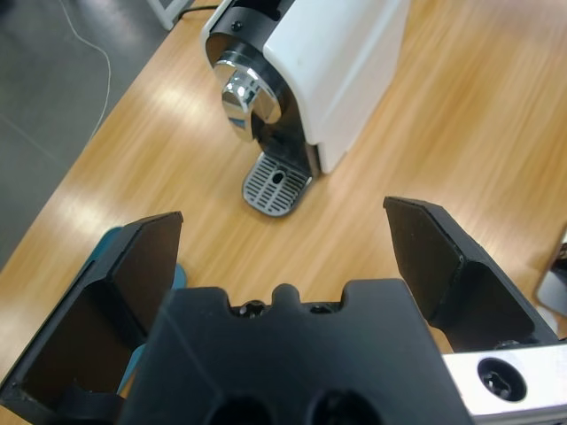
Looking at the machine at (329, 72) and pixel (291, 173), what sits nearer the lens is the machine at (329, 72).
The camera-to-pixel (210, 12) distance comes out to 48.3 centimeters.
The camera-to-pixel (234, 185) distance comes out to 39.6 centimeters.
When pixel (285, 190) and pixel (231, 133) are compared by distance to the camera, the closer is pixel (285, 190).
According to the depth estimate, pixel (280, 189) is 35.3 centimeters from the camera.
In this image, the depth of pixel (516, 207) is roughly 31.3 centimeters.
